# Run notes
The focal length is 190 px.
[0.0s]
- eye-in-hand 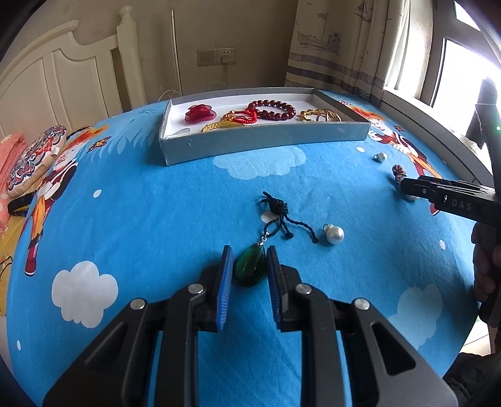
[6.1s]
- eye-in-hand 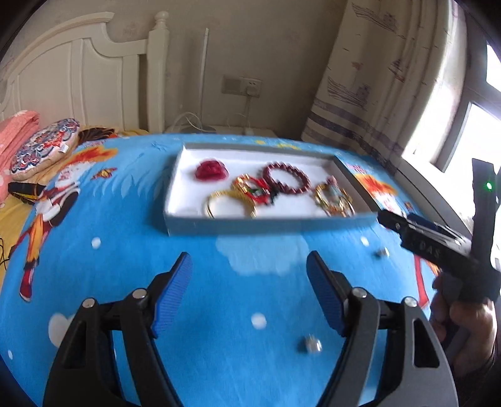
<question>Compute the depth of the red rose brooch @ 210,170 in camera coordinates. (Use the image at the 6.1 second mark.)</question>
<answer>260mm</answer>
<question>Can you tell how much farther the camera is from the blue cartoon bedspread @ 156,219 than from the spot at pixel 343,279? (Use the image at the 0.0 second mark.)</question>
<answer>32mm</answer>
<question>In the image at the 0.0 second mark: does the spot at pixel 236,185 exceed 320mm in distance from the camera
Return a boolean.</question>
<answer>false</answer>
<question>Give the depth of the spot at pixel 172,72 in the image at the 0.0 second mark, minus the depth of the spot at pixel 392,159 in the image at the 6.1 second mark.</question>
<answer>231mm</answer>
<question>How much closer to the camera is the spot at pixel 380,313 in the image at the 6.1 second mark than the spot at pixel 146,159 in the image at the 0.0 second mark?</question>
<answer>153mm</answer>
